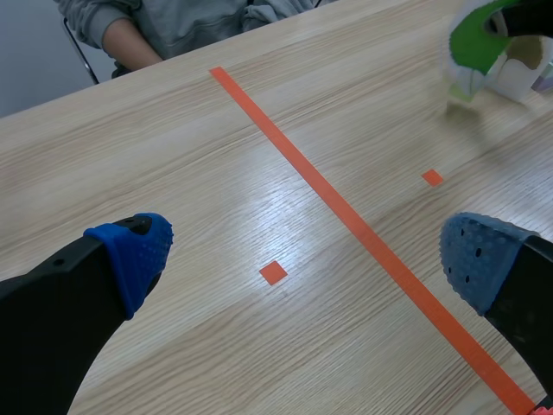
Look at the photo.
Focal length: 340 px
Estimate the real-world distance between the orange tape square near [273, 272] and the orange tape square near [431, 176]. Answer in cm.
Looks like 21.1 cm.
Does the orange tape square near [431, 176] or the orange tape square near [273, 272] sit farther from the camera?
Farther: the orange tape square near [431, 176]
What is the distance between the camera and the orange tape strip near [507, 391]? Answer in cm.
Approximately 26.8 cm.
